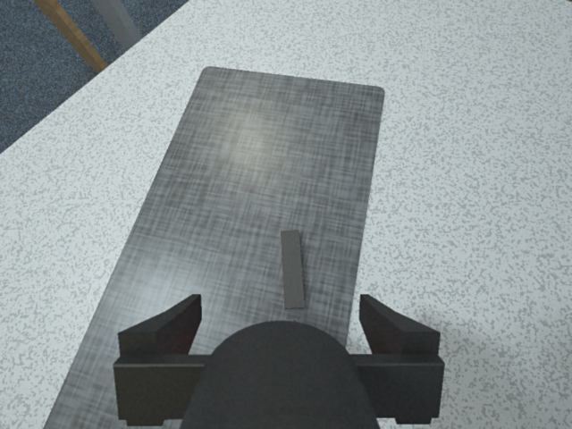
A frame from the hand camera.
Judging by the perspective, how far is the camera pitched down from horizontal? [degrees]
69
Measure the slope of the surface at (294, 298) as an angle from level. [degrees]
0
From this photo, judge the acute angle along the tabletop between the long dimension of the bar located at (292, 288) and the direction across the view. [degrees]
87
